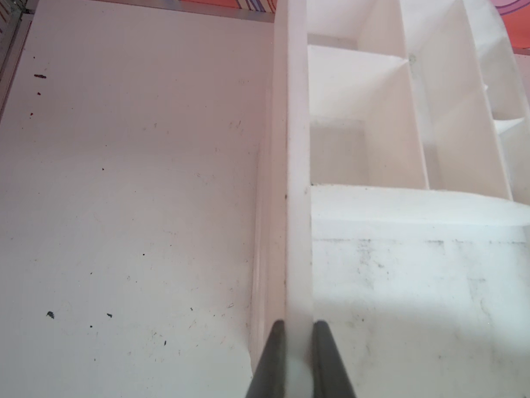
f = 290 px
Operator: Give the distance from the end effector fingertips to the white organizer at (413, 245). Measure in centimetres. Answer in JSON.
Robot: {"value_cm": 10.2}
